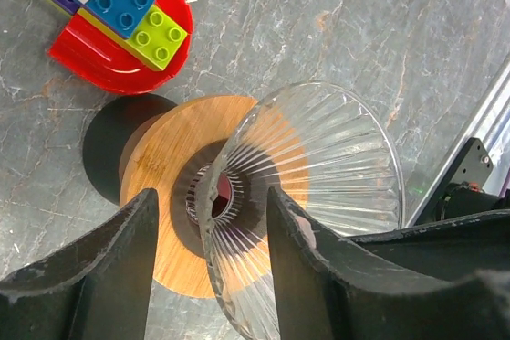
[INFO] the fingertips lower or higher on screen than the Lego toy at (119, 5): lower
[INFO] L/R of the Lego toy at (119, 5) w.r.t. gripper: left
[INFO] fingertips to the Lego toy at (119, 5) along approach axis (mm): 135
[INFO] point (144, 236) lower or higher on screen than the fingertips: lower
